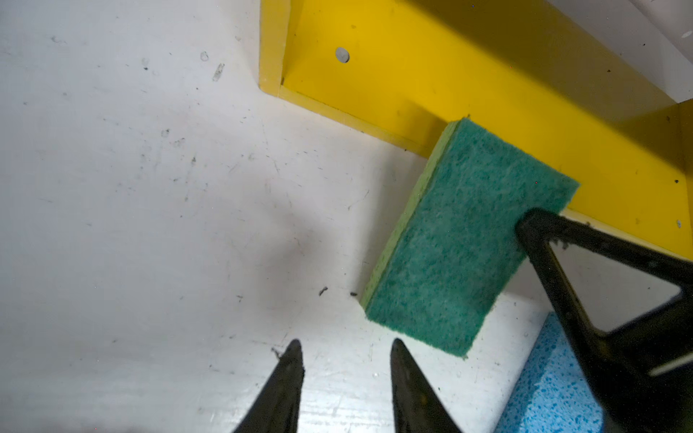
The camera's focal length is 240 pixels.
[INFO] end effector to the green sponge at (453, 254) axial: 50 mm
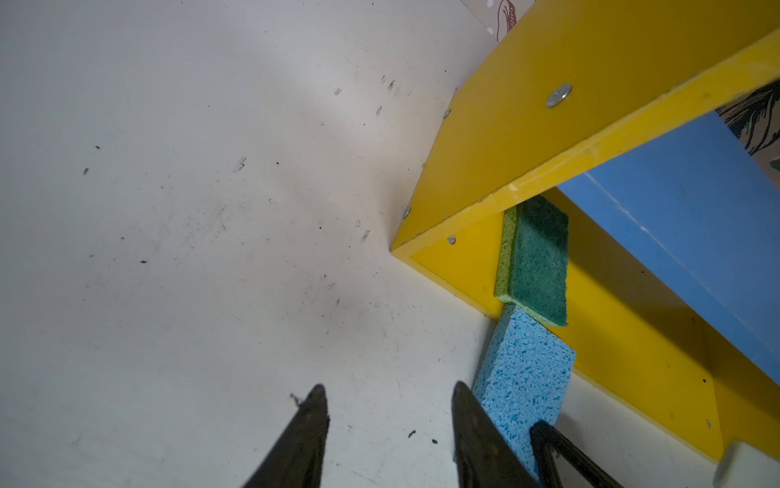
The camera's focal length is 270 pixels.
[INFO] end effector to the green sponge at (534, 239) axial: 166 mm
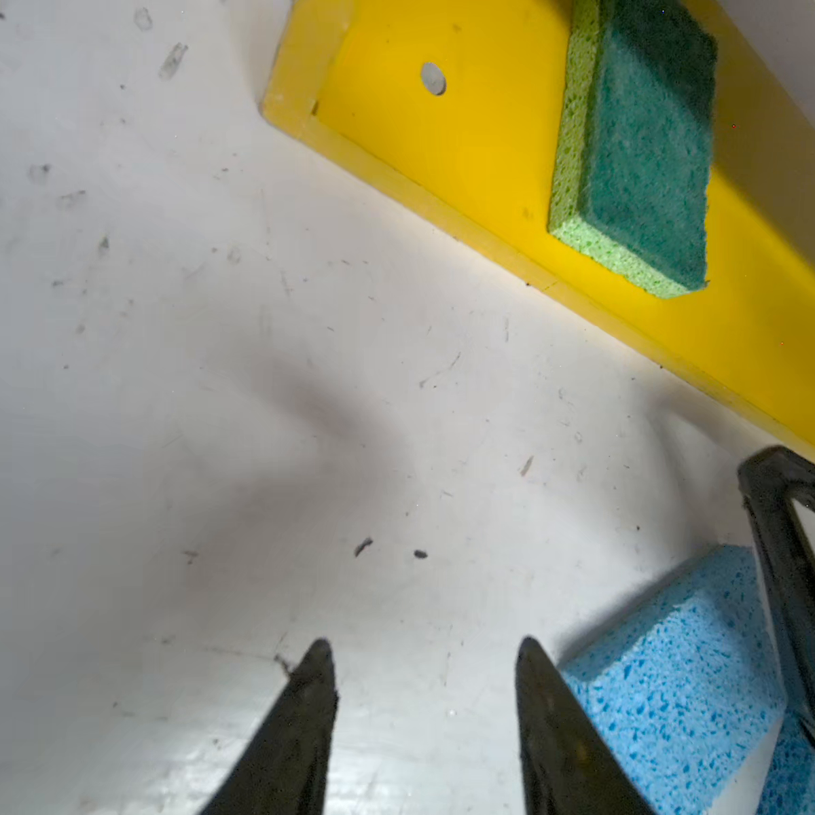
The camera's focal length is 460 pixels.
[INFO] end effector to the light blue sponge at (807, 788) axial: 54 mm
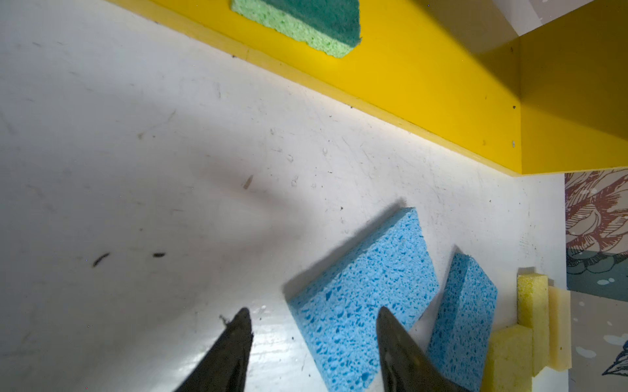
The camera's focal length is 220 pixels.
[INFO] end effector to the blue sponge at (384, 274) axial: 57 mm
